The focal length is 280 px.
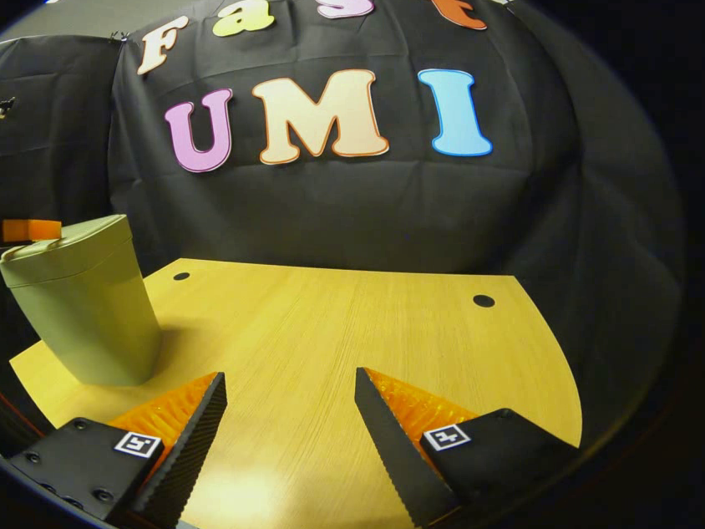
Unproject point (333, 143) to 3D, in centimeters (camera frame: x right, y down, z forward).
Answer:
(-3.0, -34.5, 63.7)

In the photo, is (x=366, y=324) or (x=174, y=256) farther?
(x=174, y=256)

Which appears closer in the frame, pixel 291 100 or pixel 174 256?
pixel 291 100

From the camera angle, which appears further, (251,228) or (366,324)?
(251,228)

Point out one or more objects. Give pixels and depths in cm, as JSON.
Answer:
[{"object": "wooden table", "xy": [338, 343], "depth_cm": 42.5}, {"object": "pale green desktop bin", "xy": [87, 308], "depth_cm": 20.8}]

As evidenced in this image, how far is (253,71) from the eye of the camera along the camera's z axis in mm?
576

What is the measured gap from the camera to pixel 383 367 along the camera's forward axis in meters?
0.374

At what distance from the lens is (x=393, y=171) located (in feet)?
2.111

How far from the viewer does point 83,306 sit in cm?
20.4

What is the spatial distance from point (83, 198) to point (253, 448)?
113.0 centimetres

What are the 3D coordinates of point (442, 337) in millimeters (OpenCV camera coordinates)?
(160, 134, 441)

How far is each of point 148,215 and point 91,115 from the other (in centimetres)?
61.8

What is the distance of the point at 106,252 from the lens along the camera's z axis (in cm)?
23.9

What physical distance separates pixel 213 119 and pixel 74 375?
82.8 cm

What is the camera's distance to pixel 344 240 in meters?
0.731

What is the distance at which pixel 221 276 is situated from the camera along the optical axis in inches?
26.61

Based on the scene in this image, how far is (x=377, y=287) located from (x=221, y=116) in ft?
2.270

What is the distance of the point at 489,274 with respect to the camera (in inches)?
27.56
